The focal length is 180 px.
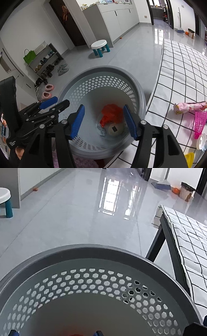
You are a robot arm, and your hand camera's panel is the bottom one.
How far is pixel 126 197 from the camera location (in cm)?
193.1

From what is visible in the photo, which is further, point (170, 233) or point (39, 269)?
point (170, 233)

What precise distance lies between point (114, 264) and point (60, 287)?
89 millimetres

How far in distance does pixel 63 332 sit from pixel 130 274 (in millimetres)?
175

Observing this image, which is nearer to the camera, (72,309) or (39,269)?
(39,269)

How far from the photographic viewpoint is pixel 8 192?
98.4cm

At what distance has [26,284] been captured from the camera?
0.648 feet

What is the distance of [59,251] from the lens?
0.224 metres

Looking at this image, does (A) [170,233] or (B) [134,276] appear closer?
(B) [134,276]

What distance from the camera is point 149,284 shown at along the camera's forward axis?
25.8 centimetres

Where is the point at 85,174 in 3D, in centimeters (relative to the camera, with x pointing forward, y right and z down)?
(235.2, -18.7, -111.8)

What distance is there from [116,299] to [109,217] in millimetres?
1190

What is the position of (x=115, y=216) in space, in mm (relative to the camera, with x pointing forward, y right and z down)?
(1469, 110, -299)

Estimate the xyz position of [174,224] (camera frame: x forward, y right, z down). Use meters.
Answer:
(0.456, 0.198, -0.083)

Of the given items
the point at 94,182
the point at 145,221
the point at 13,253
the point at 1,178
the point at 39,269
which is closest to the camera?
the point at 39,269

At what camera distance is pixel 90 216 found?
135.1cm

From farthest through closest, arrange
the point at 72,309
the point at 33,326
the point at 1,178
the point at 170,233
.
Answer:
the point at 1,178 > the point at 170,233 > the point at 72,309 > the point at 33,326

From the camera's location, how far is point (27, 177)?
1.265 metres

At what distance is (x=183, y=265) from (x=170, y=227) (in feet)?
0.479

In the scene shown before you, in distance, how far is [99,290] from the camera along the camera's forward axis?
0.291 meters

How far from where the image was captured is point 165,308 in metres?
0.246

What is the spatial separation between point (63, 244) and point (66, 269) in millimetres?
780
